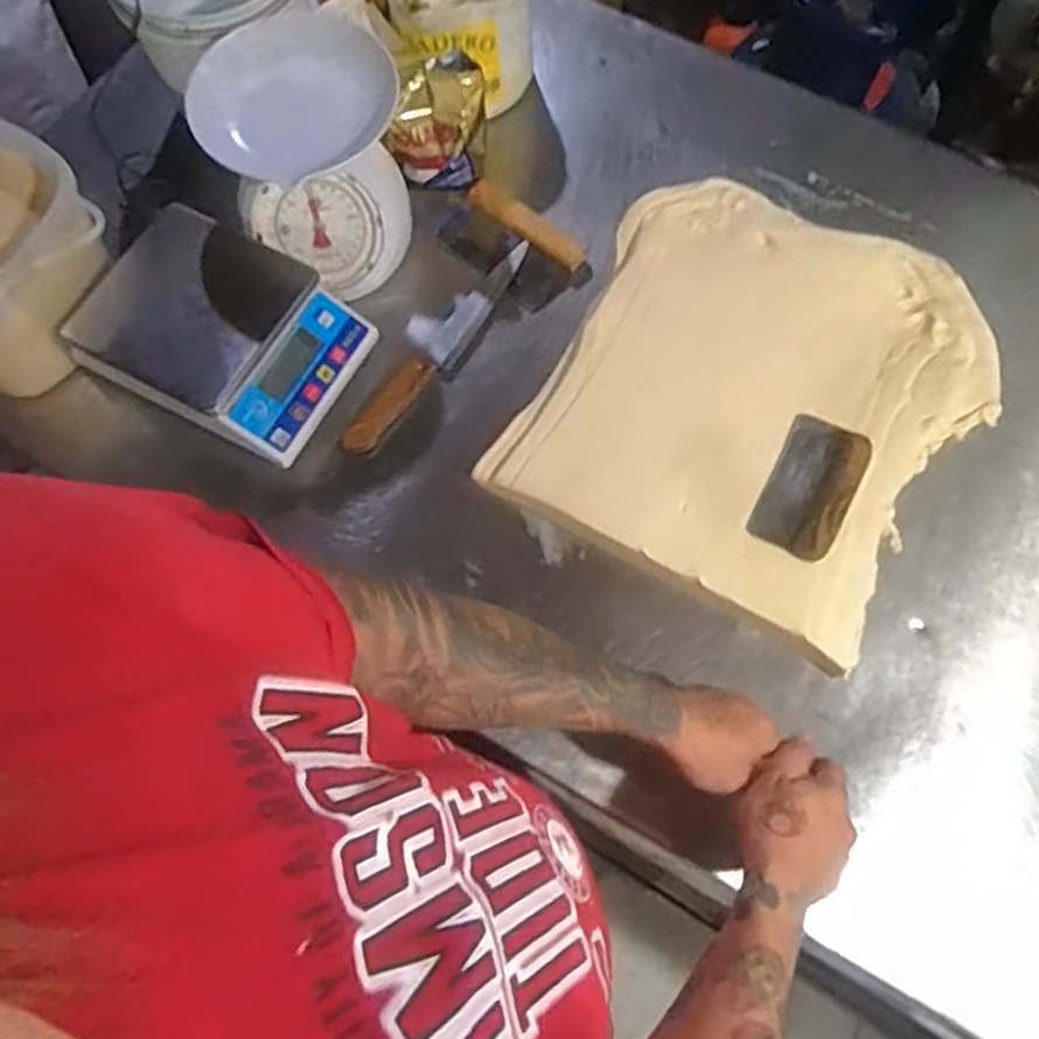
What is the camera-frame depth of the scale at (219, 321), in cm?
80.4
